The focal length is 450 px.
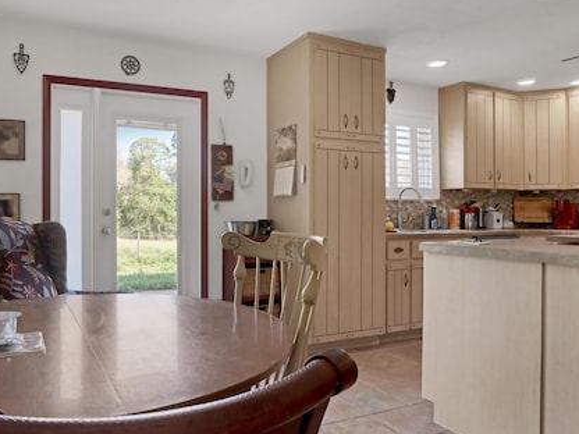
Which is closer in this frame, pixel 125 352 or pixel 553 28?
pixel 125 352

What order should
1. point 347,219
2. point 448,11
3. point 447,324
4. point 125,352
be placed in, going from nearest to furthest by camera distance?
point 125,352
point 447,324
point 448,11
point 347,219

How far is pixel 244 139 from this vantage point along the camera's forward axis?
3843mm

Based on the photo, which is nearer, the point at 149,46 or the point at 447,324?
the point at 447,324

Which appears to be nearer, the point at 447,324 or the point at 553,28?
the point at 447,324

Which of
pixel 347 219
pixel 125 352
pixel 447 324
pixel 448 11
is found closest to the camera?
pixel 125 352

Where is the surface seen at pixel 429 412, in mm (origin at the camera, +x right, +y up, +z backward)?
(765, -1088, -2672)

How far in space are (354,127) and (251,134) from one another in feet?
2.85

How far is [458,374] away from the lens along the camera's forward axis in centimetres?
241

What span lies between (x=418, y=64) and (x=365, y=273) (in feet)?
6.54

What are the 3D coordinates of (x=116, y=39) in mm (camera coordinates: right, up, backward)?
(-1325, 1357, -3257)

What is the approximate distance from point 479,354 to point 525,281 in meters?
0.44

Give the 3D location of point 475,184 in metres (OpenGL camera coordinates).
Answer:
(1.91, 0.35, -4.94)

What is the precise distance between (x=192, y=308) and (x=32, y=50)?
8.36 feet

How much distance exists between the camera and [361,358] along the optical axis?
11.9 ft

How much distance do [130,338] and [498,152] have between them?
487cm

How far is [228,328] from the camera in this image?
1266 mm

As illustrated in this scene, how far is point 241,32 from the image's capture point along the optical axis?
10.9 ft

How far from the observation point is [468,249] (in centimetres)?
234

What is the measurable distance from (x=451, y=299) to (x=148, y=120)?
97.5 inches

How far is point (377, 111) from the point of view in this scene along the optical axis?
12.7 ft

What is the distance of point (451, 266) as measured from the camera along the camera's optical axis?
2444 millimetres

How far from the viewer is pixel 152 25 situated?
10.1 ft
